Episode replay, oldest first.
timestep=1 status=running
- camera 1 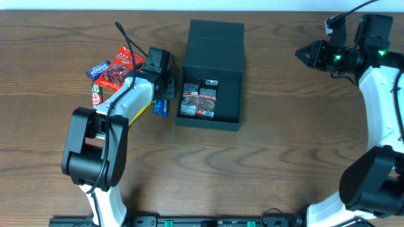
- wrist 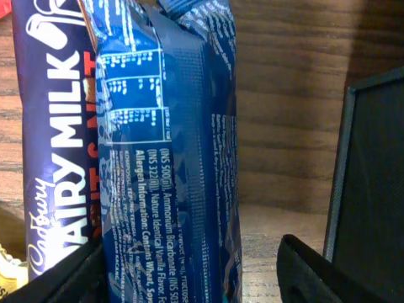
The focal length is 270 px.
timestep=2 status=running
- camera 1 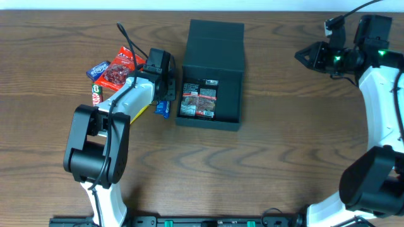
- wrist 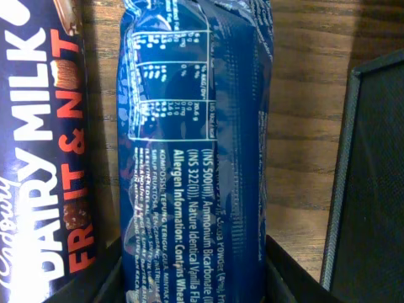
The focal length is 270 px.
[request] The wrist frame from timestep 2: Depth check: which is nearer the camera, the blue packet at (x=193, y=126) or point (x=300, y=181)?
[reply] blue packet at (x=193, y=126)
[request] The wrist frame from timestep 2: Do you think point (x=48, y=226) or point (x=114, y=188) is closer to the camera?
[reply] point (x=48, y=226)
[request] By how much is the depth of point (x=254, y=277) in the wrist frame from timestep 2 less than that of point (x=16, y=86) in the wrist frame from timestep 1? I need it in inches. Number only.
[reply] 1.6
